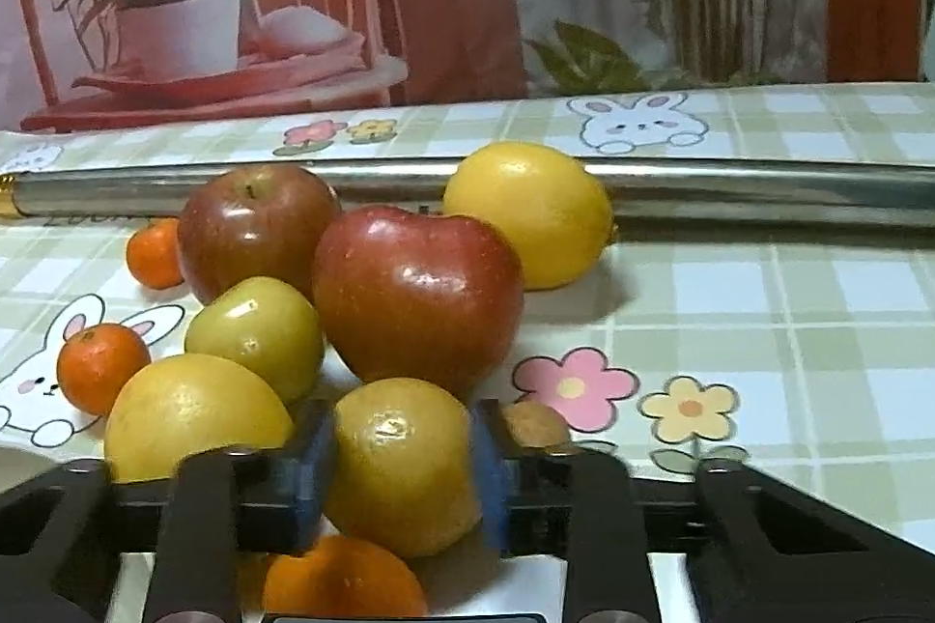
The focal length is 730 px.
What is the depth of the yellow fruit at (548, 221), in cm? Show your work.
True size: about 6.0 cm
Edges: (474, 152), (594, 263)
Size in the image = sqrt((594 - 474)^2 + (263 - 152)^2) = 163 px
Distance from the camera = focal length * true size / size in the image = 730 * 6.0 / 163 = 26.9 cm
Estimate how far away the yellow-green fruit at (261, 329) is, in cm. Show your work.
True size: about 4.1 cm
Edges: (210, 304), (322, 361)
Size in the image = sqrt((322 - 210)^2 + (361 - 304)^2) = 126 px
Distance from the camera = focal length * true size / size in the image = 730 * 4.1 / 126 = 23.8 cm
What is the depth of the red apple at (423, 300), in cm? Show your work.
True size: about 6.6 cm
Edges: (313, 282), (521, 316)
Size in the image = sqrt((521 - 313)^2 + (316 - 282)^2) = 211 px
Distance from the camera = focal length * true size / size in the image = 730 * 6.6 / 211 = 22.8 cm
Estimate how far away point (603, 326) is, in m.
0.252
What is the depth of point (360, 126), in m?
0.461
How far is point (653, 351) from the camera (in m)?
0.237
